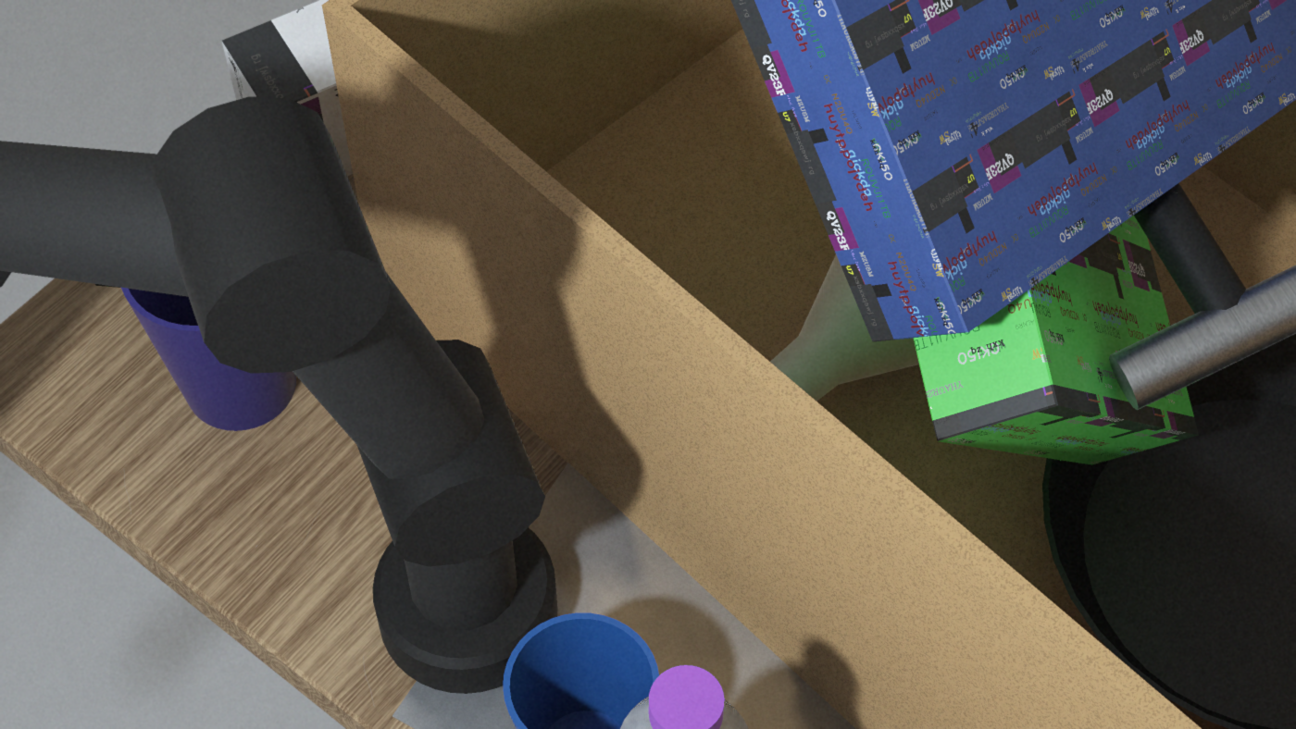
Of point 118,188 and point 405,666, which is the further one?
point 405,666

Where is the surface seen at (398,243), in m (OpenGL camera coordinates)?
(-0.128, 0.062, -1.089)

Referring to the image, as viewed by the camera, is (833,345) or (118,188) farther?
(833,345)

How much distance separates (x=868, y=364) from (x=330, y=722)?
1016mm

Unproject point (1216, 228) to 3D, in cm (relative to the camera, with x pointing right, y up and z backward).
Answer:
(31.5, 7.6, -117.4)

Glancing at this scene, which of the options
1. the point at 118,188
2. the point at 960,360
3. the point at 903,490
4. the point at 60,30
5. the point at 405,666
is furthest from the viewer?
the point at 60,30

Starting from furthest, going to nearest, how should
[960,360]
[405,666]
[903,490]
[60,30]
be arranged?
[60,30]
[405,666]
[960,360]
[903,490]

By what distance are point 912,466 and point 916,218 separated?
0.879ft

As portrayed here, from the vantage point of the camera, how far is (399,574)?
3.342 ft

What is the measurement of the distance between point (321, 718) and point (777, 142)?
0.944 metres

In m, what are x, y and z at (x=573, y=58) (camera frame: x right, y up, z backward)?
(-0.040, 0.165, -1.141)

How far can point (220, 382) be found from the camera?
105.5cm

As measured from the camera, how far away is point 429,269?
1.076 metres

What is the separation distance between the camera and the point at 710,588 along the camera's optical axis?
1.047m

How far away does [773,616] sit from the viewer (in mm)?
1006

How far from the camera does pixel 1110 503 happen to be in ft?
3.522

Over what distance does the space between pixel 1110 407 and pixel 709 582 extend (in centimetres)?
22.5

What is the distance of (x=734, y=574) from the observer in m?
1.012

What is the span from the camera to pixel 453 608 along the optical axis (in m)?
0.984

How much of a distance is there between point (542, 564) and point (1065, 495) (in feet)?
0.857

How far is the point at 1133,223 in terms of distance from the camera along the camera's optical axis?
1038 mm

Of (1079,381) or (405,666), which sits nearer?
(1079,381)

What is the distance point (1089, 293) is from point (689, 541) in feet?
0.749
